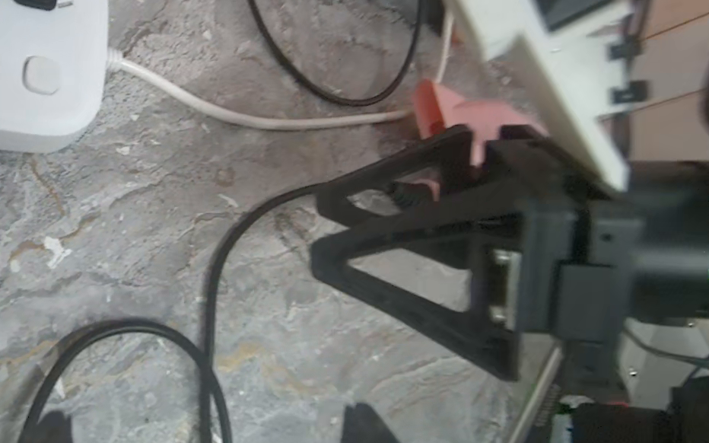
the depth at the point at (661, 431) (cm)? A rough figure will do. That's 42 cm.
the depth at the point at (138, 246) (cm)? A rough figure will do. It's about 24 cm away.
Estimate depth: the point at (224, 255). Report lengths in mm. Roughly 272 mm.
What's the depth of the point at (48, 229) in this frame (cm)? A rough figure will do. Close to 21 cm.
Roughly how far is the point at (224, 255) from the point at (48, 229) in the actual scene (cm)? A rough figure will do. Roughly 9 cm in a straight line.
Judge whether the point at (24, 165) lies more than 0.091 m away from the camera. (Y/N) Y
